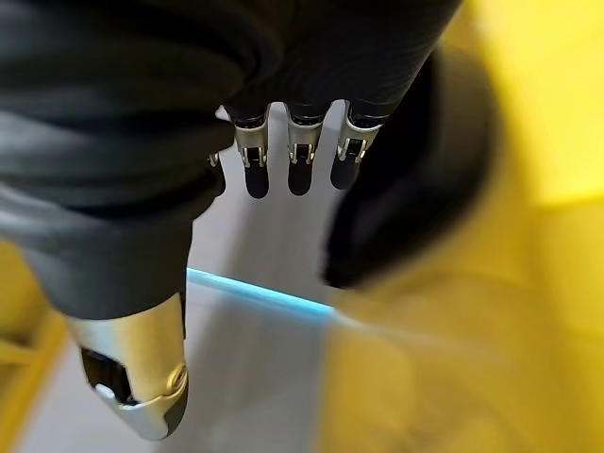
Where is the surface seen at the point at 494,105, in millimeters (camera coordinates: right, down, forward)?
(122, -80, 177)

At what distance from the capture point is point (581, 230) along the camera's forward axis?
0.378 feet

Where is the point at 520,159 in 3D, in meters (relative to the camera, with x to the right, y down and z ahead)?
(0.121, -0.042, 0.156)

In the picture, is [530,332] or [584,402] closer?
[584,402]

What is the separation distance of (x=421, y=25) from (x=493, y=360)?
151 mm

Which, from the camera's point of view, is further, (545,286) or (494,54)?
(494,54)

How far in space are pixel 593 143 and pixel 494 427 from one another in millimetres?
128

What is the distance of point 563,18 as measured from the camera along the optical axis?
144 millimetres

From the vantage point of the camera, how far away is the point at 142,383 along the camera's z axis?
0.249 feet

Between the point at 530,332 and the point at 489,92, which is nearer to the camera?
the point at 530,332

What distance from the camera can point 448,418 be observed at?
16.6 centimetres

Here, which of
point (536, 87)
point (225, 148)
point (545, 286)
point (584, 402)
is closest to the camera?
point (225, 148)

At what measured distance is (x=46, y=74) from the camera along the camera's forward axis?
0.04 metres

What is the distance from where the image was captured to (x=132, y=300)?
0.206ft

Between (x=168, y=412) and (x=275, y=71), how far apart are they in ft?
0.32

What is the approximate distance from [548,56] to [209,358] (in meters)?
0.65

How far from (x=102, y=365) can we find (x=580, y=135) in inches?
7.48

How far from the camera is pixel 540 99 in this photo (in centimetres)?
15.0

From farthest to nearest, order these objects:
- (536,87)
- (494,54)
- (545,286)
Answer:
(494,54), (536,87), (545,286)

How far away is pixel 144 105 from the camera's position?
47mm

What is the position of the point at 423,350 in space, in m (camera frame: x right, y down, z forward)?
(0.093, 0.075, 0.205)

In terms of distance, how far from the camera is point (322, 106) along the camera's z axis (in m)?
0.11
